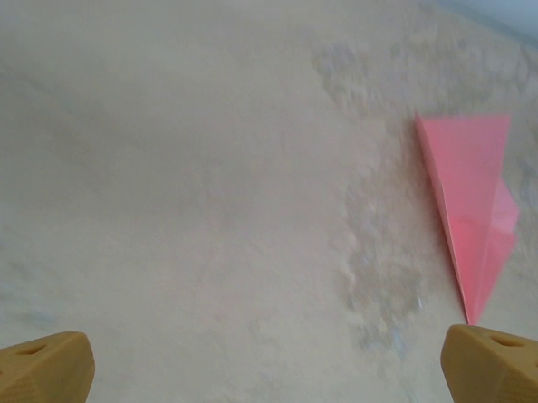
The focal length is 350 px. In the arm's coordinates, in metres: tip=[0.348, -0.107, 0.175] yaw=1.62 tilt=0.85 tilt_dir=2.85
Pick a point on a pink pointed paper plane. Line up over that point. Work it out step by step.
Pink pointed paper plane: pixel (465, 148)
Where the gripper would land: (179, 339)
Gap right in the picture ≈ 0.262 m
Gap up in the picture ≈ 0.181 m
Picture right, in the arm's axes = (cos(yaw), sin(yaw)) = (cos(1.62), sin(1.62)) = (-0.049, 0.999)
Picture up, in the arm's axes = (-sin(yaw), cos(yaw)) = (-0.999, -0.049)
Move = gap right × picture right + gap up × picture up = 0.262 × (-0.049, 0.999) + 0.181 × (-0.999, -0.049) = (-0.194, 0.253) m
Goal = tip + move = (0.348, -0.107) + (-0.194, 0.253) = (0.154, 0.146) m
Length of the move = √((-0.194)² + 0.253²) = 0.319 m
Lined up to begin with (within 0.02 m)? 0.319 ≥ 0.02, so no
